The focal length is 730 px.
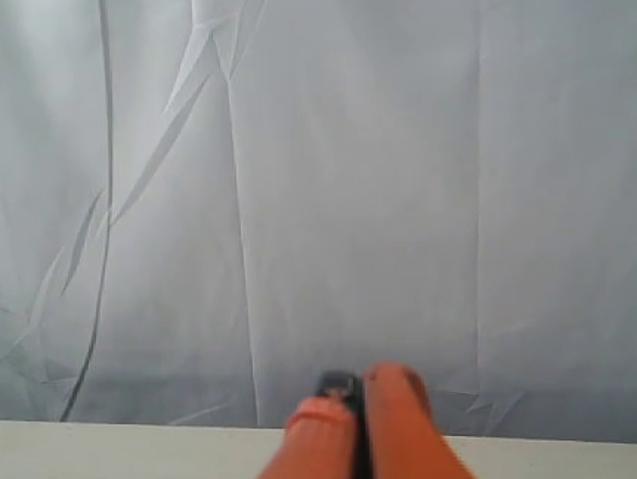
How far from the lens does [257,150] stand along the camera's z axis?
72.3cm

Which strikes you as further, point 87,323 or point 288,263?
point 87,323

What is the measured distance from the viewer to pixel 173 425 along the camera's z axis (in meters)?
0.852

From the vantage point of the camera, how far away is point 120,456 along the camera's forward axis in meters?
0.712

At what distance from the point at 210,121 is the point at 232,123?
22mm

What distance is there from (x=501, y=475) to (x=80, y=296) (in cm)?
48.4

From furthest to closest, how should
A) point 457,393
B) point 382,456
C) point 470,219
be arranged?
point 457,393
point 470,219
point 382,456

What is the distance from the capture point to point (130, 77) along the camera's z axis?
0.724m

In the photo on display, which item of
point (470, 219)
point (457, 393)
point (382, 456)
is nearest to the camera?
point (382, 456)

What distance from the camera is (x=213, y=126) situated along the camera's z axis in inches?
28.48

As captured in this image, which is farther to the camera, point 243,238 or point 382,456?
point 243,238

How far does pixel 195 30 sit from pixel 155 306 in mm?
299

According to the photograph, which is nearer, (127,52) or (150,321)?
(127,52)

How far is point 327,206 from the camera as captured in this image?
0.729m

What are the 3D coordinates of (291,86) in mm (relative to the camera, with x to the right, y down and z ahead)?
(-25, -146, 695)

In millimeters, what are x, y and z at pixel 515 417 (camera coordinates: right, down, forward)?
(210, 191, 772)

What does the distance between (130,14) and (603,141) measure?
46.0 centimetres

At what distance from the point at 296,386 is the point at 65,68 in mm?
403

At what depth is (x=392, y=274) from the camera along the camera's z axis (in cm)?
74.2

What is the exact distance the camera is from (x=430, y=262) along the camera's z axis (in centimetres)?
73.1

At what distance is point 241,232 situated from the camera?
0.756 metres

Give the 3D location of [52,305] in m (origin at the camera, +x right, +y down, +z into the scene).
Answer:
(-0.295, 0.073, 0.839)

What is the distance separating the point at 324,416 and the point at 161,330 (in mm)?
742
